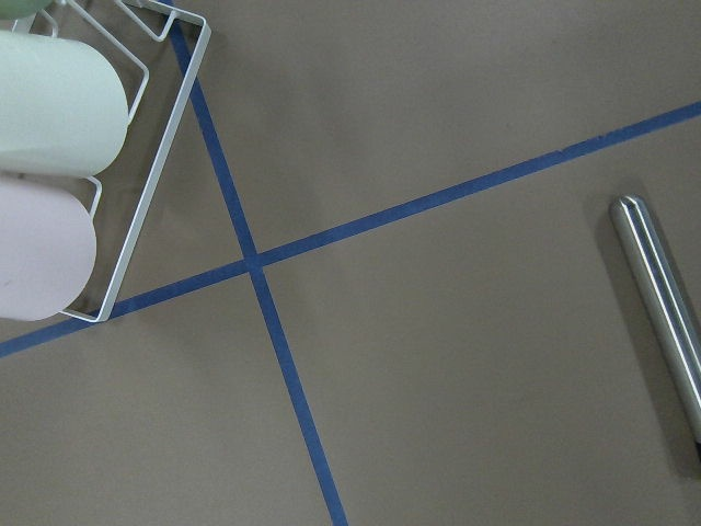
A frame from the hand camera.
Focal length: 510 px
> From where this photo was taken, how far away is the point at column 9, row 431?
about 35.3 cm
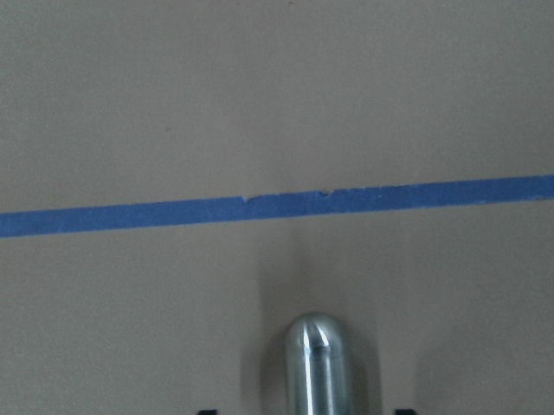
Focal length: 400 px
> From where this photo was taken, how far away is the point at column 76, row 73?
about 16.3 cm
